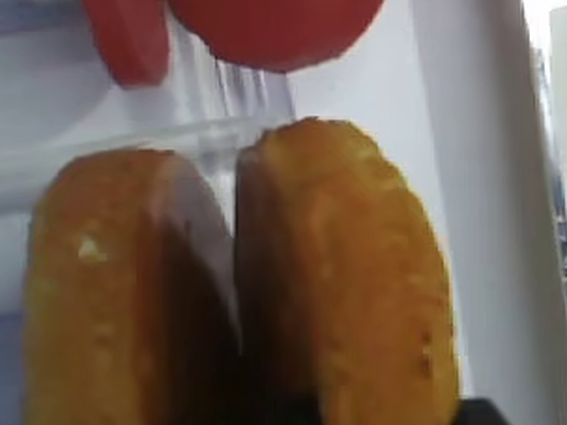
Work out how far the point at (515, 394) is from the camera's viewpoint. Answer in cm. About 22.7cm.
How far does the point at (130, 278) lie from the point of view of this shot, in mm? About 121mm.
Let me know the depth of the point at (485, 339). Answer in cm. About 22.6cm.
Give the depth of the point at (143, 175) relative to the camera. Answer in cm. About 13.4cm.
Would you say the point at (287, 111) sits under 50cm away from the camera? Yep.
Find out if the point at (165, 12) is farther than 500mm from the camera Nope.
